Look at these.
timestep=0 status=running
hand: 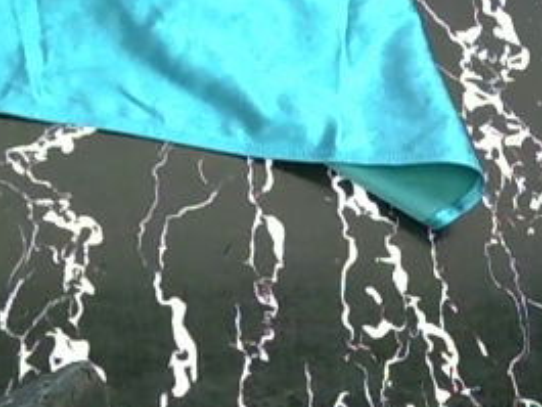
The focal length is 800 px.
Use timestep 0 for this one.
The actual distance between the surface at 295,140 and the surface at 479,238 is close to 12.5 cm.
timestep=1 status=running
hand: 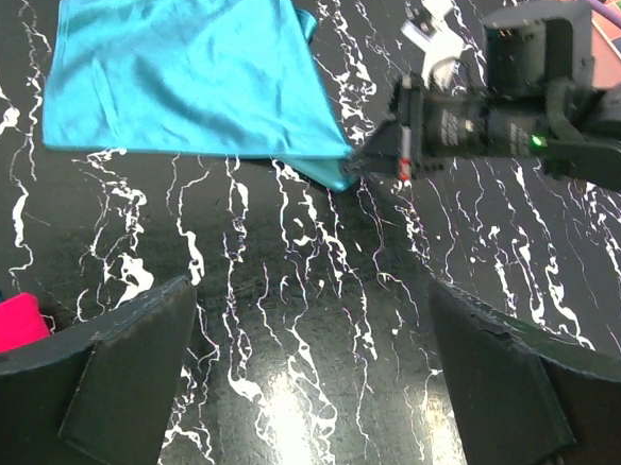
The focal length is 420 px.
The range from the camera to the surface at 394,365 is 40.9 cm.
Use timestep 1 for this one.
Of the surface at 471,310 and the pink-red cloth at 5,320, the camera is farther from the pink-red cloth at 5,320.
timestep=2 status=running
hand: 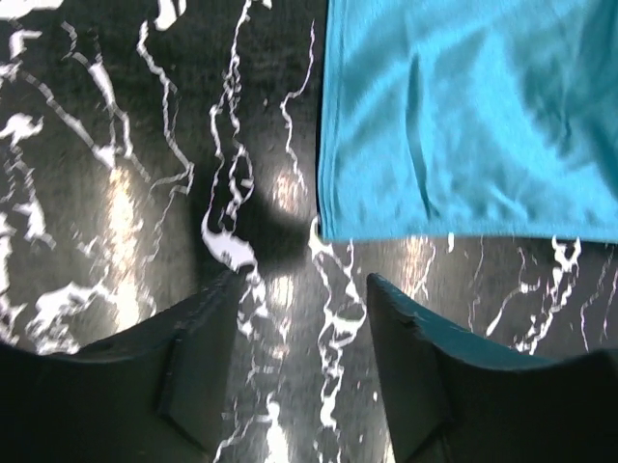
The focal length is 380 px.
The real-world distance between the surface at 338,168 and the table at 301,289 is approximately 6.8 cm.
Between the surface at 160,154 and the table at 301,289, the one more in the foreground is the surface at 160,154.
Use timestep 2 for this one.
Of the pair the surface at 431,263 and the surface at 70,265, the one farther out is the surface at 431,263.
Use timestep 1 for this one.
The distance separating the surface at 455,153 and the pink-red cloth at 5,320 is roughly 38.0 cm.
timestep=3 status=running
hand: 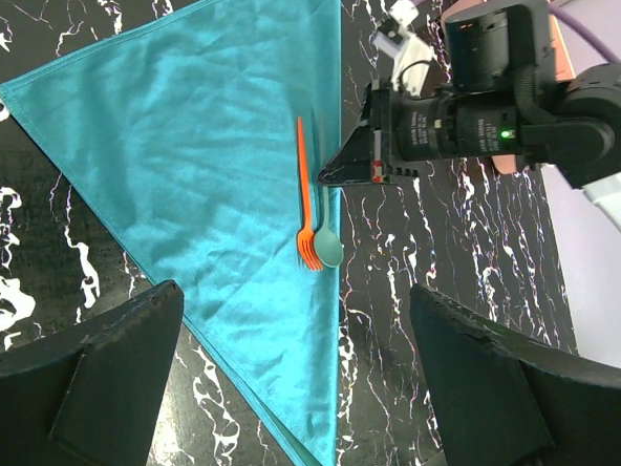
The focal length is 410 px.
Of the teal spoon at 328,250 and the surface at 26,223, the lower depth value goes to the surface at 26,223.
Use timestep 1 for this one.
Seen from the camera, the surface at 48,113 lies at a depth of 40.1 cm.
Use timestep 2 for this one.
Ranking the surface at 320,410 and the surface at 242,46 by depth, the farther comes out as the surface at 320,410.
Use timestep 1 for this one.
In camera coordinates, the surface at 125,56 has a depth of 43.5 cm.
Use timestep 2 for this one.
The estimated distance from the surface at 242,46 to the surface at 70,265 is 12.8 cm.
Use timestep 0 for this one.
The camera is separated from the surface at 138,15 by 49.0 cm.
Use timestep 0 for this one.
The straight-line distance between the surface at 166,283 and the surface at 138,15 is 16.6 cm.
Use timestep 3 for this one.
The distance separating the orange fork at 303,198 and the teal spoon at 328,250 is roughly 6.5 cm.
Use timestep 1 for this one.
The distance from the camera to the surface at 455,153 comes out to 36.7 cm.
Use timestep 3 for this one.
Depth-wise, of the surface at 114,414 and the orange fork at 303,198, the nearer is the surface at 114,414.
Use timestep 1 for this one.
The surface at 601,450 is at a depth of 6.1 cm.
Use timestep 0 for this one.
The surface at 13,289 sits 41.2 cm from the camera.
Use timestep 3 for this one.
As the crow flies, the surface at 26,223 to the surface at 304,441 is 32.4 cm.
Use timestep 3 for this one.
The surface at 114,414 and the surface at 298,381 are 34.9 cm apart.
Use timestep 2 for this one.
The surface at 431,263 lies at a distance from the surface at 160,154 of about 15.8 cm.
